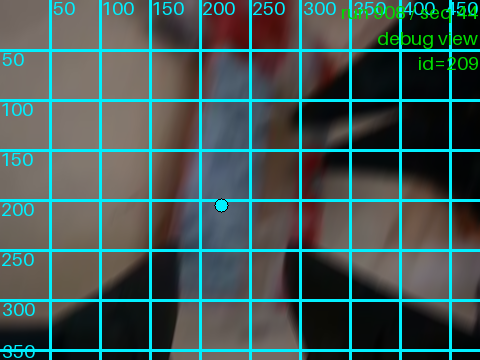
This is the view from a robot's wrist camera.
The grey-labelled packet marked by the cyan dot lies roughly 4.4 cm from the fingertips.
